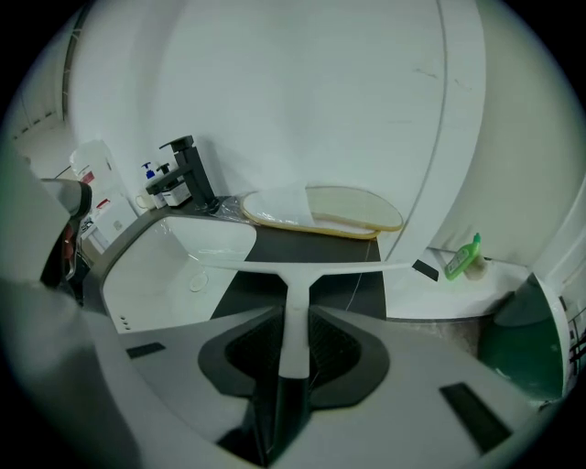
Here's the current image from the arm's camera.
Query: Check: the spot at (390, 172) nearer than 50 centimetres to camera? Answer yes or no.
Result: yes
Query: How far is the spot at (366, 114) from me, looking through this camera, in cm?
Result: 17.3 centimetres
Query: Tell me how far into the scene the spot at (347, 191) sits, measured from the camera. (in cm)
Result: 26.0 centimetres
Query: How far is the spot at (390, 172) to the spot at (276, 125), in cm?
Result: 23.7 centimetres
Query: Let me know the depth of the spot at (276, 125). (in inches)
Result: 8.9 inches
